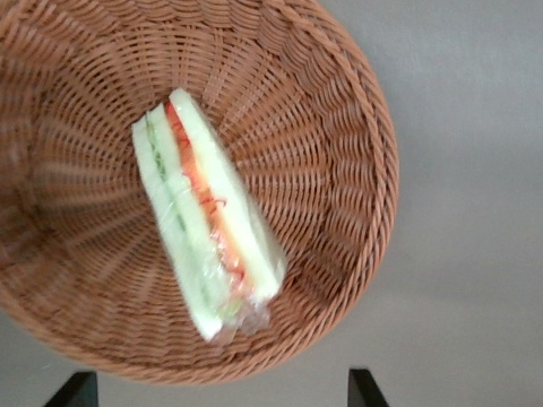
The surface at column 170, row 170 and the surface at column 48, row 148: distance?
112 mm
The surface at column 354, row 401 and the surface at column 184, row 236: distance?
144 mm
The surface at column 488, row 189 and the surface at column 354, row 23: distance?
170 mm
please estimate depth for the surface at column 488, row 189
349 mm
